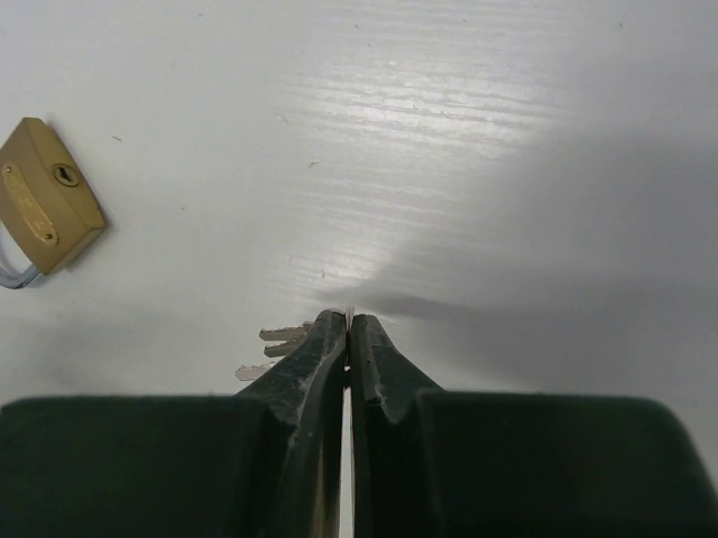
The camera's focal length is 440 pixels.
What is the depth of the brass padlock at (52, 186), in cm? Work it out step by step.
Actual span: about 7.5 cm
Endpoints: (52, 129), (52, 272)
Span in pixels = 272 - 129 = 143 px
Depth = focal length * actual span / span in pixels = 440 * 7.5 / 143 = 23.1 cm
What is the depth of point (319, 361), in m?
0.096
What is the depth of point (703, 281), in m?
0.140
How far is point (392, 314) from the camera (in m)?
0.182
